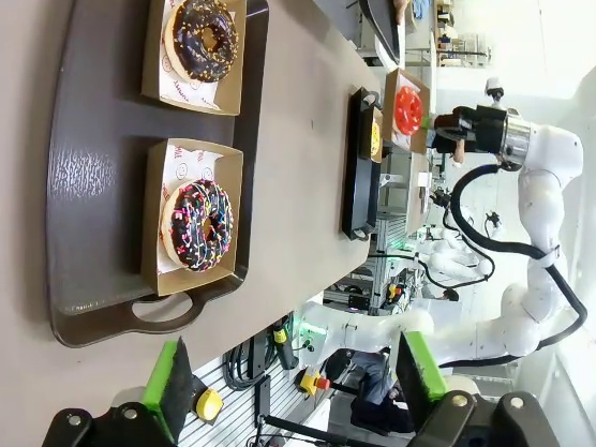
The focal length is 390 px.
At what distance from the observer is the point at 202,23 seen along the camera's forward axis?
0.332 meters

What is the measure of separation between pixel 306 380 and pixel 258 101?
1009 millimetres

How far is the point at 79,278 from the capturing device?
289mm

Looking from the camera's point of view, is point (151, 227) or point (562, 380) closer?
point (151, 227)

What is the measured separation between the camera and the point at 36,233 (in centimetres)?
24.9

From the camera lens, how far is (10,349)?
0.228 m

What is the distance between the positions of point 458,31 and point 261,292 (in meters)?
5.016

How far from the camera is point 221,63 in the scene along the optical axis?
364 millimetres

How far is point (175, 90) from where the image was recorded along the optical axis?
358mm

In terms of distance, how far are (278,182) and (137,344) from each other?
33.8 cm

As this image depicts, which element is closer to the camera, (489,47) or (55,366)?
(55,366)

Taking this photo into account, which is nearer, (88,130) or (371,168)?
(88,130)

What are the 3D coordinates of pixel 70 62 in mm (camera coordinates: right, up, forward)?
(-180, 126, 251)

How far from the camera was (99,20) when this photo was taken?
0.871 ft

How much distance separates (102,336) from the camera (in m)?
0.290

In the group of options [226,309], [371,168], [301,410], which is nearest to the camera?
[226,309]

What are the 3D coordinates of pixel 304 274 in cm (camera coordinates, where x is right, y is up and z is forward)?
(1.4, -10.2, 76.2)

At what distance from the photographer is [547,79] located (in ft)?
12.503

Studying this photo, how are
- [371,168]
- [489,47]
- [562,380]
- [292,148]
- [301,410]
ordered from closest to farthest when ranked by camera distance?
[292,148]
[371,168]
[301,410]
[562,380]
[489,47]

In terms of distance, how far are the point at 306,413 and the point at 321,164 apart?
0.927 m

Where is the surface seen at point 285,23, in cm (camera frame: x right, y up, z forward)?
(-2.0, 32.2, 56.8)

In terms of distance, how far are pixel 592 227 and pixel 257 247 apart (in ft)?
12.931

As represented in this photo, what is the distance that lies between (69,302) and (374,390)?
3338 mm
